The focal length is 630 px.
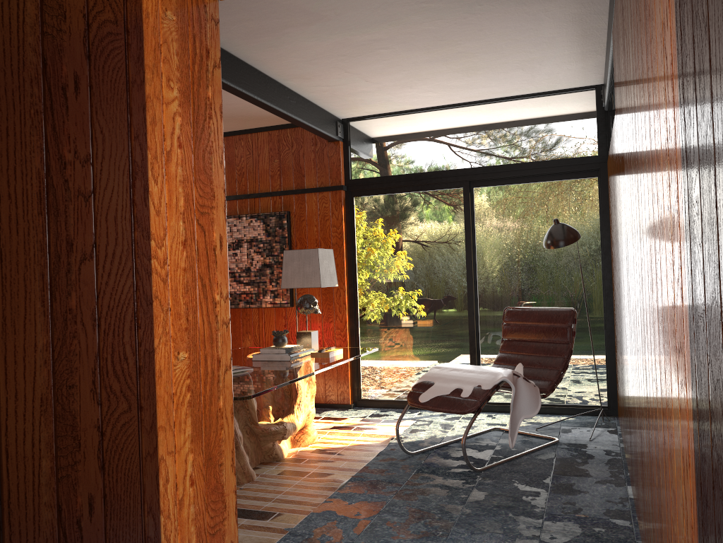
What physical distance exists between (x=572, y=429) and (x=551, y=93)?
260cm

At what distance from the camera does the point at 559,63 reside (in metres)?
4.35

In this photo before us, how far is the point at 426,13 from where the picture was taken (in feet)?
11.3

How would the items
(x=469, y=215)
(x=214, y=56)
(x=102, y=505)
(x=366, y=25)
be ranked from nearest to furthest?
(x=102, y=505), (x=214, y=56), (x=366, y=25), (x=469, y=215)

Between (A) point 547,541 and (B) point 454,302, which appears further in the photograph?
(B) point 454,302

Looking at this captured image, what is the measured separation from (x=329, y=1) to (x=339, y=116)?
90.3 inches

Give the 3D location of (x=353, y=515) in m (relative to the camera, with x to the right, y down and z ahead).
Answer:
(-0.04, 1.18, 3.03)

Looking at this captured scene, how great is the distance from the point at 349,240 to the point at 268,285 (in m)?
0.86

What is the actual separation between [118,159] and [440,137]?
13.9 feet

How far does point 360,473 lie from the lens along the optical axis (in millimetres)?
3687

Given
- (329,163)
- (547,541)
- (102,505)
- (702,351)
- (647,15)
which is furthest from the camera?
(329,163)

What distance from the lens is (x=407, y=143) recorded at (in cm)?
542

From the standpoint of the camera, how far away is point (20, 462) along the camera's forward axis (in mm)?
1107

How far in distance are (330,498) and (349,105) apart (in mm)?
3198

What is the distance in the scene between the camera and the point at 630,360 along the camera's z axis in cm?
284

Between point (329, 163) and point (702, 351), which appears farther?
point (329, 163)

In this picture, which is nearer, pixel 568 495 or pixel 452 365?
pixel 568 495

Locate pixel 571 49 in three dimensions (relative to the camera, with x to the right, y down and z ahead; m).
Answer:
(1.36, -1.44, 4.06)

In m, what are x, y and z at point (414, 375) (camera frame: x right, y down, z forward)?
(0.46, 0.90, 5.41)

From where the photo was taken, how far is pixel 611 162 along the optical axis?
158 inches

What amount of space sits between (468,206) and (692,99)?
14.2ft

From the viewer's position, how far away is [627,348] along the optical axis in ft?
10.2

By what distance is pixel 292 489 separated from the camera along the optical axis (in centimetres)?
344
